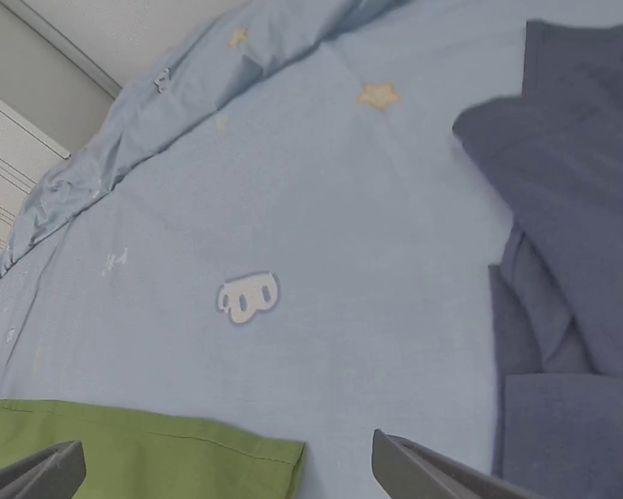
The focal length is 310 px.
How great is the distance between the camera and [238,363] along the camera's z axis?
0.176 m

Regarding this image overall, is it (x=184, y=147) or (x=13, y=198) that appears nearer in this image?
(x=184, y=147)

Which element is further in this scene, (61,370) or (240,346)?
(61,370)

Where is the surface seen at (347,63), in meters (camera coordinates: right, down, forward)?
(0.047, -0.198, 0.322)

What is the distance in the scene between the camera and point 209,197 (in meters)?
0.297

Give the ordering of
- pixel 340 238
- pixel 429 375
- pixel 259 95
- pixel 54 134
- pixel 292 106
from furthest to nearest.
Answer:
pixel 54 134 > pixel 259 95 > pixel 292 106 > pixel 340 238 > pixel 429 375

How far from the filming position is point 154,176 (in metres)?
0.408

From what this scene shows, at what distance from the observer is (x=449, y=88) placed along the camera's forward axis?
0.756 ft

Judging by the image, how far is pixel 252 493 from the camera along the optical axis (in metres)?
0.121

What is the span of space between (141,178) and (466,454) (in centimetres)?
49.9

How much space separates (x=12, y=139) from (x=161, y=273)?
1347 mm

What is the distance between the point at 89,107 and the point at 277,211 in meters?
1.495

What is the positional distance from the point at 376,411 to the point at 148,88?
61.5 cm

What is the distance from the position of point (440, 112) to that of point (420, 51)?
0.339 feet

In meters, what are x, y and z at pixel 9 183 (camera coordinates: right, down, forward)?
(-1.428, -0.391, 1.052)

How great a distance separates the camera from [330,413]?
13.9 centimetres

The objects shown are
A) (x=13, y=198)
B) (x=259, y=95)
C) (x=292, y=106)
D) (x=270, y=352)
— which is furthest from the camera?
(x=13, y=198)

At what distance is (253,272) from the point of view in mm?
212

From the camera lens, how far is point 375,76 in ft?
0.931

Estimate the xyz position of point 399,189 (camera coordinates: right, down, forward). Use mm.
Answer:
(55, -37, 199)

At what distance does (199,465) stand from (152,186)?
1.211 feet

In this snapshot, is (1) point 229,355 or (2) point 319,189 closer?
(1) point 229,355

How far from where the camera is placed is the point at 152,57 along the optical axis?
3.999ft
